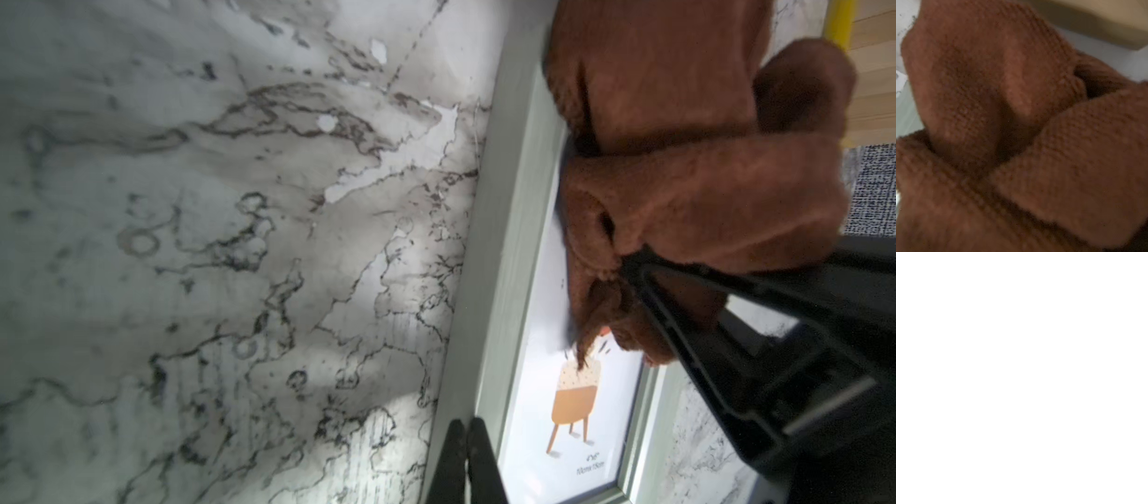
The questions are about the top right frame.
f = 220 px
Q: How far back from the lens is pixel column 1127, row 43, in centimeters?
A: ~10.1 cm
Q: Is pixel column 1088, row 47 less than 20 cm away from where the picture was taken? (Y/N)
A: Y
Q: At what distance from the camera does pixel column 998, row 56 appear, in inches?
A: ~2.6 in
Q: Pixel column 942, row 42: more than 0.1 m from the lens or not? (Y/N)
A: N
